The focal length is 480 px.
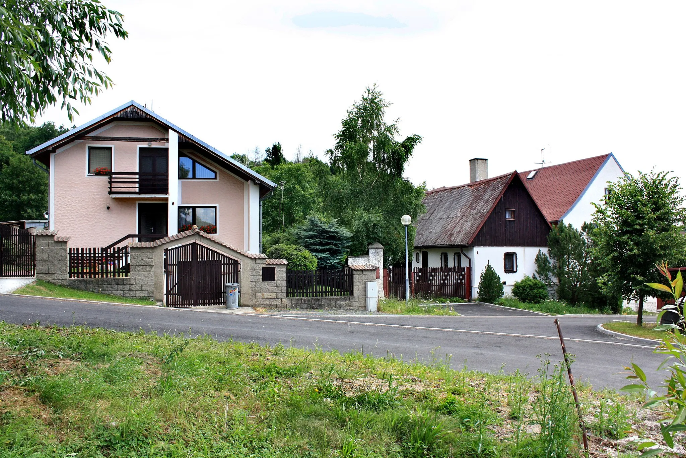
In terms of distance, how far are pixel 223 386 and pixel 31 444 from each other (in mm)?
2065

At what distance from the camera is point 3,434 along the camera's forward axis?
4.02m

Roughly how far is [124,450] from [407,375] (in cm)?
391

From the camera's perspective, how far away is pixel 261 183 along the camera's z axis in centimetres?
2414

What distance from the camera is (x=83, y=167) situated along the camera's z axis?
22938 millimetres

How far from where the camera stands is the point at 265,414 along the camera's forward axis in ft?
16.5

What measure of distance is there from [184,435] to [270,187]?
67.1 feet

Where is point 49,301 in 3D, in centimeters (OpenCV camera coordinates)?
(-809, 199, 1335)

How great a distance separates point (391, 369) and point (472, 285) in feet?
72.6

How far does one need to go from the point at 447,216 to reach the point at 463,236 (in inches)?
147

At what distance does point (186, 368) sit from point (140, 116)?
19607 millimetres

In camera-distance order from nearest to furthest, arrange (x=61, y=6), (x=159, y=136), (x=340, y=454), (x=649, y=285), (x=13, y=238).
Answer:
(x=649, y=285)
(x=340, y=454)
(x=61, y=6)
(x=13, y=238)
(x=159, y=136)

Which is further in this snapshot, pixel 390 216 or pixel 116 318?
pixel 390 216

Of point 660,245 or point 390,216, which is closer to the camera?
point 660,245

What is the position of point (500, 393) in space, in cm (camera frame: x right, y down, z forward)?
(206, 215, 632)

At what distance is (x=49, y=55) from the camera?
6480 millimetres

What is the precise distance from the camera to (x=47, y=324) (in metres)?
9.41

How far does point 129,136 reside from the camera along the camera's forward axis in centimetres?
2322

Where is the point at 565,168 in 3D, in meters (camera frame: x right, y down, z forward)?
(16.35, -4.44, 35.59)

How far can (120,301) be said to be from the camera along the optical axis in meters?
15.6

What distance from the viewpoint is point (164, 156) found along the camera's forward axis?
23.6 meters

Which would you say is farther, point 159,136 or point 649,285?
point 159,136

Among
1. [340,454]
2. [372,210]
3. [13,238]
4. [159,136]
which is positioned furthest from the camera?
[372,210]
